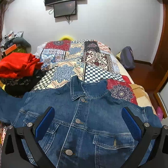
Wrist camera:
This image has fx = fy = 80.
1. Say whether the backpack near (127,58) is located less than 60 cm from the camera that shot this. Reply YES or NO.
NO
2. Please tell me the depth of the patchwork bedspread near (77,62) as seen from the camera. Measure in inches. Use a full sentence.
From the viewpoint of this photo, the patchwork bedspread near (77,62) is 18.7 in away.
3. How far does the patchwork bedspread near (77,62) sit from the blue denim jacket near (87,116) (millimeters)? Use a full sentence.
Going straight from the blue denim jacket near (87,116) to the patchwork bedspread near (77,62) covers 338 mm.
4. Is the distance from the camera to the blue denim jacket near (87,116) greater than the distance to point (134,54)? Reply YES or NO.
NO
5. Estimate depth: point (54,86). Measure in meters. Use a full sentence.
Looking through the camera, point (54,86) is about 0.352 m away.
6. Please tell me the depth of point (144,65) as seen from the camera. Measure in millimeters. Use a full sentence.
The distance between the lens and point (144,65) is 1491 mm.
